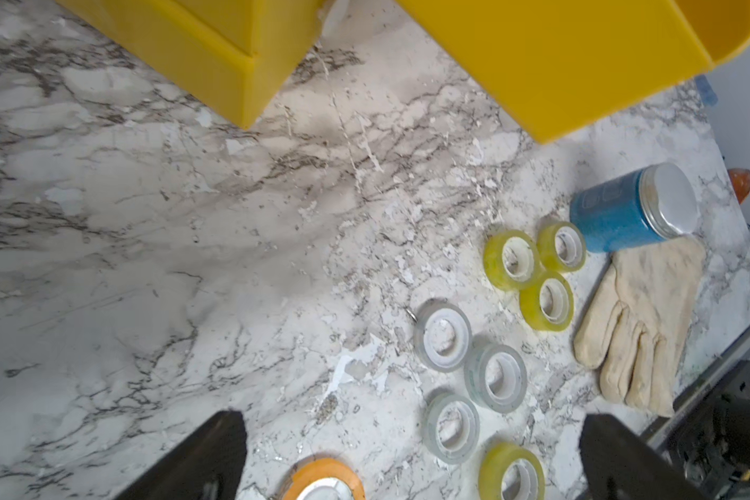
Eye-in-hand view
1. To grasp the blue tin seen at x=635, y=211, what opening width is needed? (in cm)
Roughly 6.0 cm.
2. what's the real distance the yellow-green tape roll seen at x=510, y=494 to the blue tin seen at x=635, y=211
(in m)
Roughly 0.236 m.
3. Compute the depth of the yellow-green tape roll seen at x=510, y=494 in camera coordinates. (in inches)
Roughly 10.7 in.
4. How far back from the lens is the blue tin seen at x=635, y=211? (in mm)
Roughly 306 mm.
